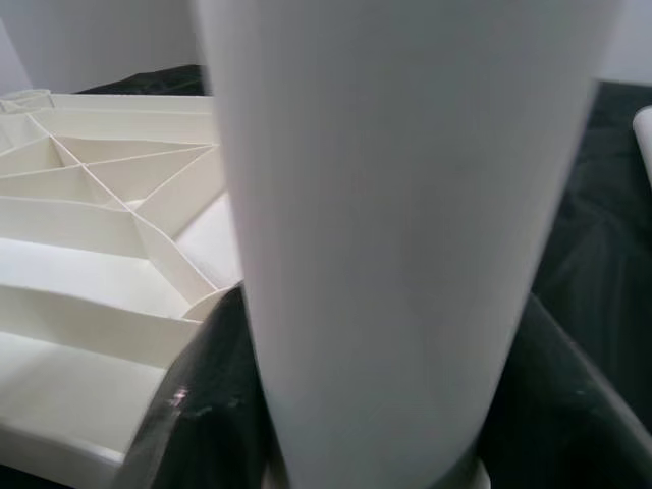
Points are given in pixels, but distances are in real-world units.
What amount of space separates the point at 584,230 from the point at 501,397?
19.0cm

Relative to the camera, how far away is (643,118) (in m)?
0.320

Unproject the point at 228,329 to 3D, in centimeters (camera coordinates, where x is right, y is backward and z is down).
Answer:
(-1.5, -6.2, 1.4)

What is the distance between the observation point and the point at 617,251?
19.8cm

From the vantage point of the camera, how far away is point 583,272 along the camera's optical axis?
0.605 feet

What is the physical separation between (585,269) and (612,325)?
0.035 m

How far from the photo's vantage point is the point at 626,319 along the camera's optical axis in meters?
0.161

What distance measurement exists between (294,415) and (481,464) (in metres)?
0.030

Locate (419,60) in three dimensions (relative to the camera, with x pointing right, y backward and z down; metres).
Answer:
(0.010, -0.042, -0.018)

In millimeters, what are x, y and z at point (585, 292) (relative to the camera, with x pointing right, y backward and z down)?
(110, -174, 23)

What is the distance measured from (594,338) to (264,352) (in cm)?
14.6

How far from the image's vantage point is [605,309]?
16.6 centimetres

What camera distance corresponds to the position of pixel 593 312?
16.4cm

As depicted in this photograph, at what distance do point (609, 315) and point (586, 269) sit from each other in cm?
2.9

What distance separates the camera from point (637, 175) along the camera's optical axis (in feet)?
0.872

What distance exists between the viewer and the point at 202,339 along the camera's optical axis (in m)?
0.061

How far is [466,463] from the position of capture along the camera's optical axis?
61 mm
